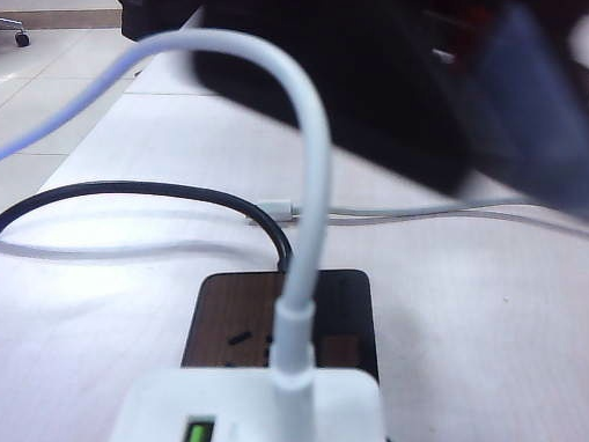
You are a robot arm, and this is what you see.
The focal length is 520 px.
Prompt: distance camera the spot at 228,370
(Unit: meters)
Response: About 0.096 meters.

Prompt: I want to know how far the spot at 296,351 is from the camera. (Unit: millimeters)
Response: It's roughly 75 millimeters from the lens.

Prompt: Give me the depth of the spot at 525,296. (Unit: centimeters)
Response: Roughly 24.5 centimeters.

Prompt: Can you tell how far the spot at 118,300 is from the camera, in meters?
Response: 0.263 meters, roughly.

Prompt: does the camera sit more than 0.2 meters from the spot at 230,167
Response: yes

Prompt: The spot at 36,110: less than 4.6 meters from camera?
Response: yes

